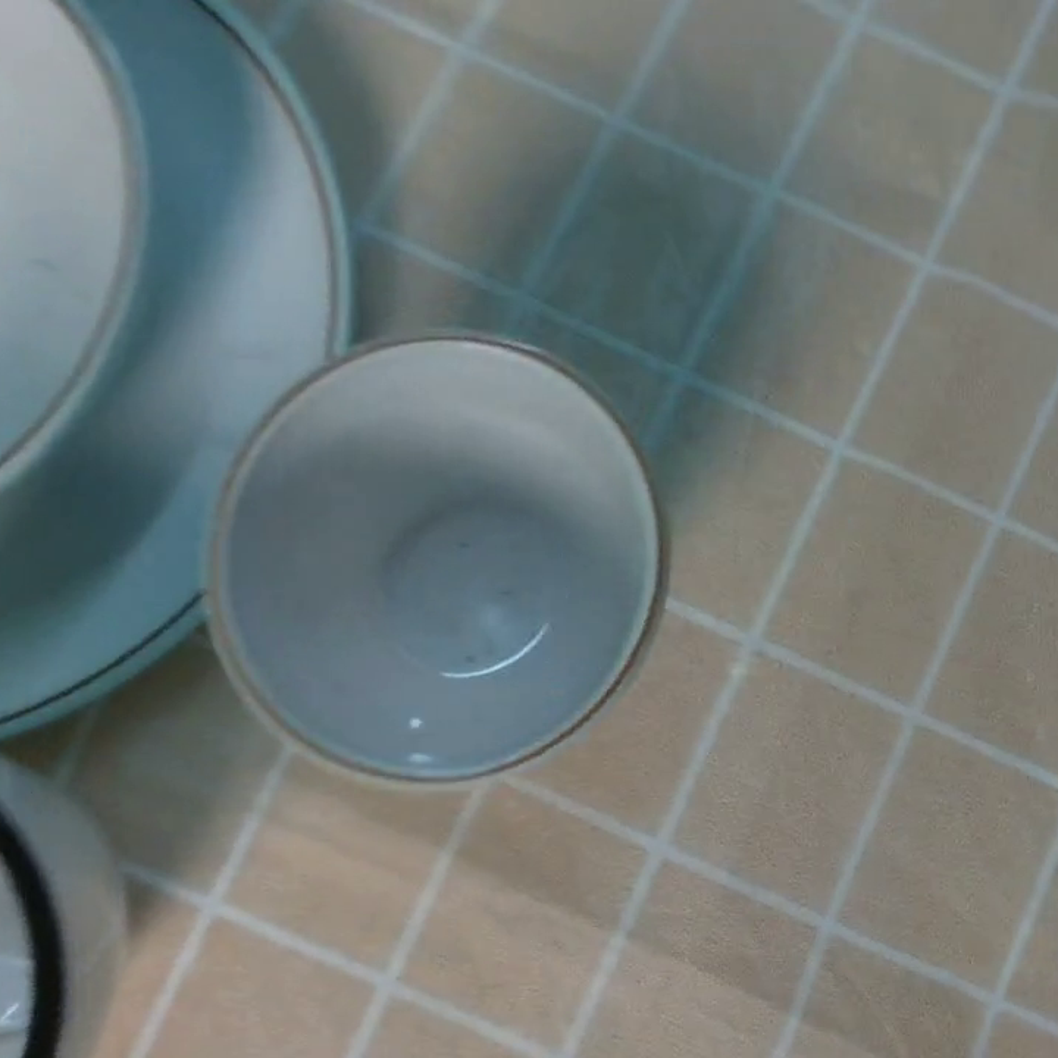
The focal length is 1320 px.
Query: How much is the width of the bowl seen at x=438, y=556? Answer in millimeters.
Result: about 72 millimeters
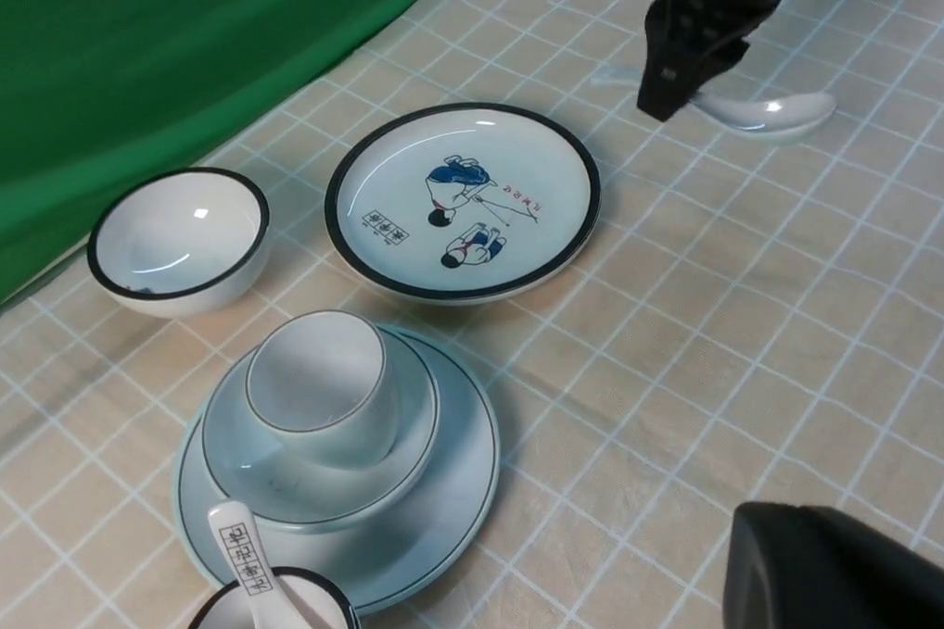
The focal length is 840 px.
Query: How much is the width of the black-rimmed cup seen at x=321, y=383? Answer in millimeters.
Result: about 75 millimeters
